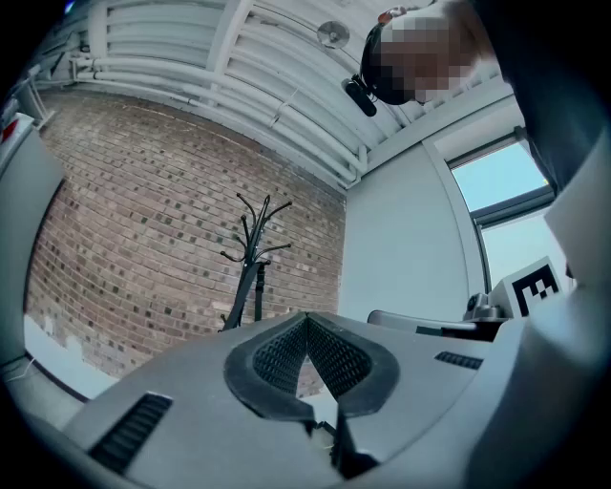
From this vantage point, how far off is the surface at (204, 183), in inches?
34.7 in.
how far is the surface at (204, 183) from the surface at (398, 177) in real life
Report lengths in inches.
68.6 in.
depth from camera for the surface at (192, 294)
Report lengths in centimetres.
71.4 cm.
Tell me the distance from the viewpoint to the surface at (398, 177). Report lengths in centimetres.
125.2 cm.
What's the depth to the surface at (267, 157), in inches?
49.1 in.
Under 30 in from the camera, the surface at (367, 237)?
No.
